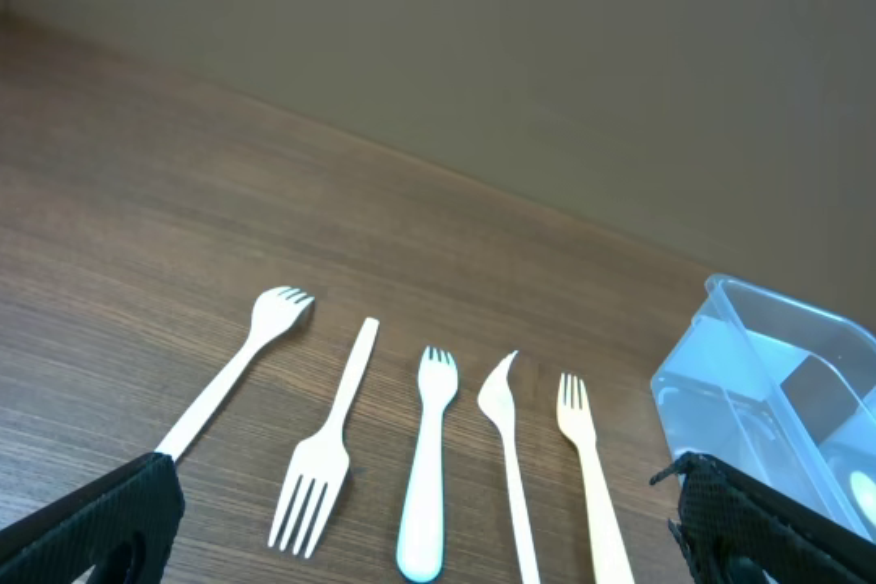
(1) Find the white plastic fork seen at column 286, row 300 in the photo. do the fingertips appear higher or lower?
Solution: lower
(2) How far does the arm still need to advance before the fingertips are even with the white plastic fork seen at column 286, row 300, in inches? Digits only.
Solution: 9.1
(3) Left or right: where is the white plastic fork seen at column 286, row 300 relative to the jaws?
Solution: left
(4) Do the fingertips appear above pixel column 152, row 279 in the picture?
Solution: no
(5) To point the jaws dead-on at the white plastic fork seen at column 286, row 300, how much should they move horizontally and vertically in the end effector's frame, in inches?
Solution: 3.7 to the left, 3.2 down
